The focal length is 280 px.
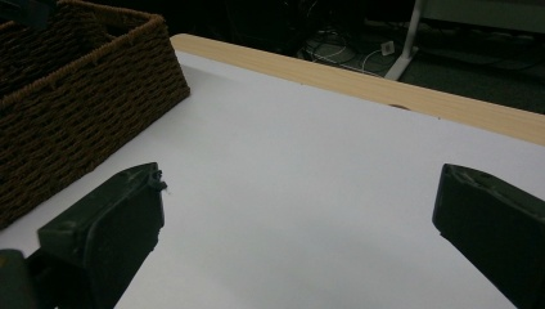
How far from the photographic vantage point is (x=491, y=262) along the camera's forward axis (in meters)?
0.071

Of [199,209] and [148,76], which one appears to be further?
[148,76]

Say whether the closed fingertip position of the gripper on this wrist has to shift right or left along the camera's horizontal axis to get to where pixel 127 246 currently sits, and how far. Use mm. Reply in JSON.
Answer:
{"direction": "left", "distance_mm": 45}

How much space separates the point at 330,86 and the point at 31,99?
39.6 centimetres

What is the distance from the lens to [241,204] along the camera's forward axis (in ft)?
0.995

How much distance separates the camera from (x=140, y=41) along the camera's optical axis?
357mm

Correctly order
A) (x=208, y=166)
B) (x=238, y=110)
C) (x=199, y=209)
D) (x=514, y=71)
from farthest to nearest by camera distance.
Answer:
(x=514, y=71) → (x=238, y=110) → (x=208, y=166) → (x=199, y=209)

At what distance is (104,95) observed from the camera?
34.5cm

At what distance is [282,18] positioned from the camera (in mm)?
1528

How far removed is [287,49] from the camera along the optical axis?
166.5 cm

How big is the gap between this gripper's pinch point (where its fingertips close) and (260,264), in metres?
0.174

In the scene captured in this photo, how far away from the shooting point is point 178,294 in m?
0.246

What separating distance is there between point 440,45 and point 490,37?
296 mm

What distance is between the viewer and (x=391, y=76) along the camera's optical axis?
1.469m

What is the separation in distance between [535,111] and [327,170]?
1454 millimetres

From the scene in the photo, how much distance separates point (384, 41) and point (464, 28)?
48.7 centimetres

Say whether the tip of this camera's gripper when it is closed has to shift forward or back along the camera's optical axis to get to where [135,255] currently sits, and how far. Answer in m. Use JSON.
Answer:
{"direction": "back", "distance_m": 0.040}

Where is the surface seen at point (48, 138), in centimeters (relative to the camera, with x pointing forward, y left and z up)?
(31.1, 25.1, 1.7)

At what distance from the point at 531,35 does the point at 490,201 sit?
218.8 centimetres

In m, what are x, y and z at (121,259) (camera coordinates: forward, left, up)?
(0.067, 0.036, -0.025)

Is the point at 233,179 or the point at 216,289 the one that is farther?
the point at 233,179

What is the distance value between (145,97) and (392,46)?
162.7 centimetres

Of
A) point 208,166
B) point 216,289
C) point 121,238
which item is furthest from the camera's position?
point 208,166

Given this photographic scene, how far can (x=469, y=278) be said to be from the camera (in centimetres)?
23.0

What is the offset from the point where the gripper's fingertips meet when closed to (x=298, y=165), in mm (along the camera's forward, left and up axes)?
(219, -23, -7)

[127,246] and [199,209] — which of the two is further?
[199,209]

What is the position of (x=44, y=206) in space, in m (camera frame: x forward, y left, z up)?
(0.329, 0.270, -0.062)
